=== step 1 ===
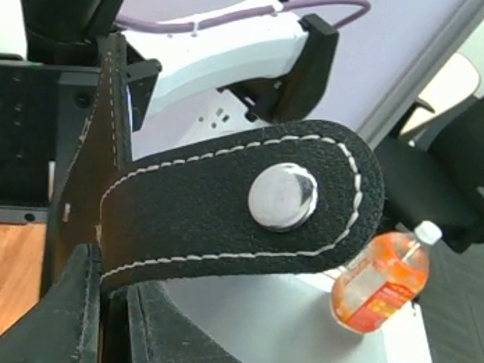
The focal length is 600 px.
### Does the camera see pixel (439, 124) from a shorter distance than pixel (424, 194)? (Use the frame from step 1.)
no

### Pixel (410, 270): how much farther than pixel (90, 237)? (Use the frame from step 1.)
approximately 0.795 meters

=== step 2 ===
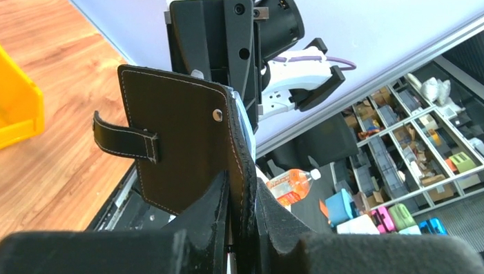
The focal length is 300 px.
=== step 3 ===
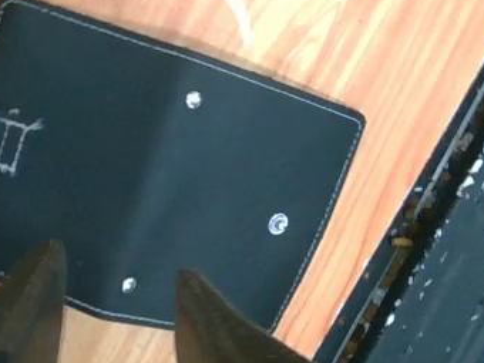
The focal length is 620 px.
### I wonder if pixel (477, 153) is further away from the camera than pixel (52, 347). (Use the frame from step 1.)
yes

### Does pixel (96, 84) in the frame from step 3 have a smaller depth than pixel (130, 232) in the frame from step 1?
no

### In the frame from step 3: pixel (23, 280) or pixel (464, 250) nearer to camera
pixel (23, 280)

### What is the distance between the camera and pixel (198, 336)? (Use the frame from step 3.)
approximately 0.101 meters

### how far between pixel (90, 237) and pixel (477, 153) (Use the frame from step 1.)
approximately 2.710 meters

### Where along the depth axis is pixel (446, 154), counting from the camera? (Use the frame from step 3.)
approximately 0.289 meters

